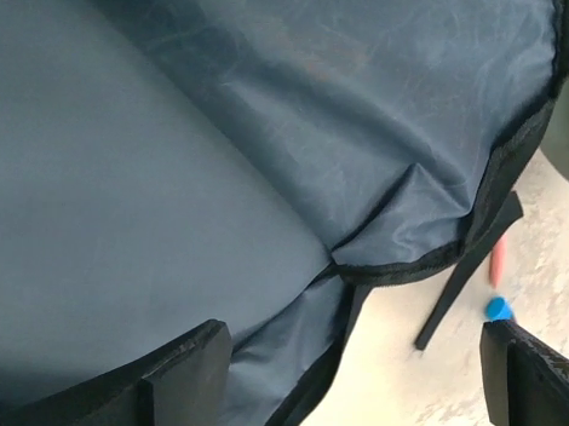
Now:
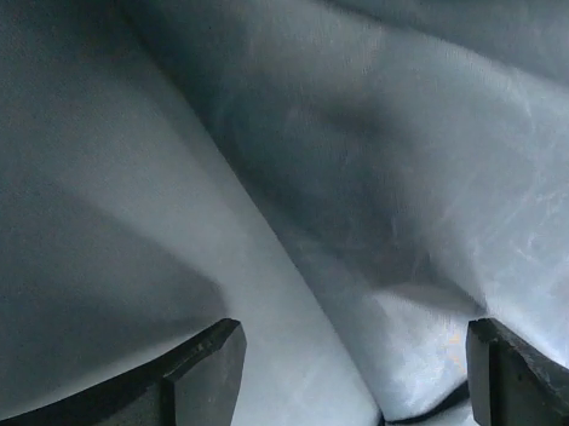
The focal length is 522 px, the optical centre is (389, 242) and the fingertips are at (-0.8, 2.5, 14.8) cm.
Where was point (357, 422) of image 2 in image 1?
[304, 253]
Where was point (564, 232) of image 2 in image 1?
[372, 16]
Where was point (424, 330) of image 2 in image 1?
[297, 124]
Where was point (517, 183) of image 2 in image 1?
out of view
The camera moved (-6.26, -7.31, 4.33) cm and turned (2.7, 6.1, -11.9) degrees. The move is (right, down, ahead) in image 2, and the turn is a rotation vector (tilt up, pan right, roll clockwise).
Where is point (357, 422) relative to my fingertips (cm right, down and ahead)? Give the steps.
In image 1: (304, 253)
Lens distortion: small
Corrected for the turn = (304, 253) rotated by (-2.7, -6.1, 11.9) degrees = (243, 254)
Shift in y = 254 - 422 = -168 px
Pixels from centre = 254 - 242 = 12 px
Depth = (focal length · move down - pixels from centre · move ahead) / shift = (522 · (-7.31) - 12 · 4.33) / (-168) = (-3815.82 - 51.96) / (-168) = -3867.78 / (-168) = 23.0 cm
Right of the camera = (x - centre x) · depth / focal length = (357 - 389) · 23.0 / 522 = -1.4 cm
Down from the camera = (y - centre y) · depth / focal length = (422 - 242) · 23.0 / 522 = 7.9 cm
Offset = (right, down, depth) - fingertips = (-1.4, 7.9, 23.0) - (-0.8, 2.5, 14.8) = (-0.6, 5.4, 8.2) cm
Would closing now pinch that exact spot? no
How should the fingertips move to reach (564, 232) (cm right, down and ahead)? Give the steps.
In image 1: (372, 16)
Lens distortion: small
Corrected for the turn = (372, 16) rotated by (-2.7, -6.1, 11.9) degrees = (361, 39)
Shift in x = 361 - 564 = -203 px
Pixels from centre = 361 - 389 = -28 px
Depth = (focal length · move right - pixels from centre · move ahead) / shift = (522 · (-6.26) - (-28) · 4.33) / (-203) = (-3267.72 - (-121.24)) / (-203) = -3146.48 / (-203) = 15.5 cm
Right of the camera = (x - centre x) · depth / focal length = (564 - 389) · 15.5 / 522 = 5.2 cm
Down from the camera = (y - centre y) · depth / focal length = (232 - 242) · 15.5 / 522 = -0.3 cm
Offset = (right, down, depth) - fingertips = (5.2, -0.3, 15.5) - (-0.8, 2.5, 14.8) = (6.0, -2.8, 0.7) cm
Would closing now pinch that exact spot? no
